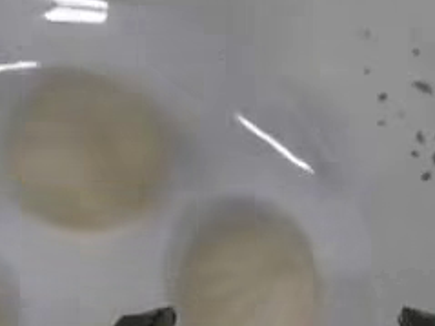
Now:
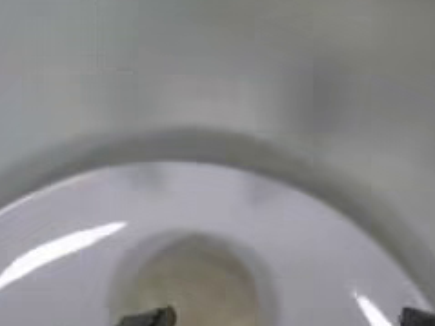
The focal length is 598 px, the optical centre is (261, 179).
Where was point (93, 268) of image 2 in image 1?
out of view
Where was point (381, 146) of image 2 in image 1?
out of view
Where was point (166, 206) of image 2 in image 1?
[35, 43]
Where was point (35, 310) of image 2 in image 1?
out of view
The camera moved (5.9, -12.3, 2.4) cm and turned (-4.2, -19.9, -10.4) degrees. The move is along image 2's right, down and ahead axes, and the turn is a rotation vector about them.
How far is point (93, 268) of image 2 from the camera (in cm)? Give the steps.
In image 1: out of view, so can't triangulate
Depth by eye ≈ 31.0 cm
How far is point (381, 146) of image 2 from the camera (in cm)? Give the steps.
In image 1: out of view, so can't triangulate
Depth by eye ≈ 34.3 cm
